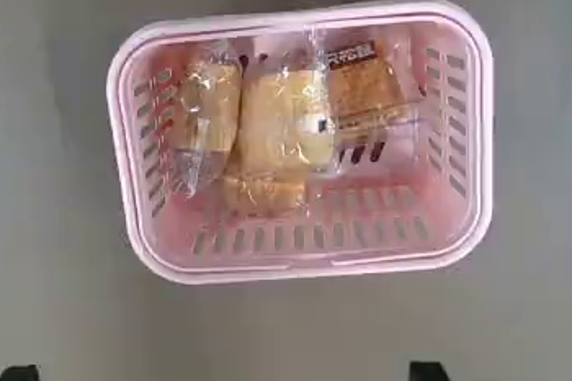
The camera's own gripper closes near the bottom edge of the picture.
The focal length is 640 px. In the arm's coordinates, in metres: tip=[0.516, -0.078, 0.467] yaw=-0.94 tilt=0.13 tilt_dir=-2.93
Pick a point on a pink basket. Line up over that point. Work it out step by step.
Pink basket: pixel (406, 206)
Going straight down, the gripper lands at: (280, 108)
Gap right in the picture ≈ 0.109 m
Gap up in the picture ≈ -0.097 m
Picture right, in the arm's axes = (cos(yaw), sin(yaw)) = (cos(-0.94), sin(-0.94)) = (0.590, -0.808)
Picture up, in the arm's axes = (-sin(yaw), cos(yaw)) = (0.808, 0.590)
Move = gap right × picture right + gap up × picture up = 0.109 × (0.590, -0.808) + (-0.097) × (0.808, 0.590) = (-0.014, -0.145) m
Goal = tip + move = (0.516, -0.078) + (-0.014, -0.145) = (0.502, -0.223) m
Length of the move = √((-0.014)² + (-0.145)²) = 0.146 m
Already lined up (within 0.02 m)? 0.146 ≥ 0.02, so no
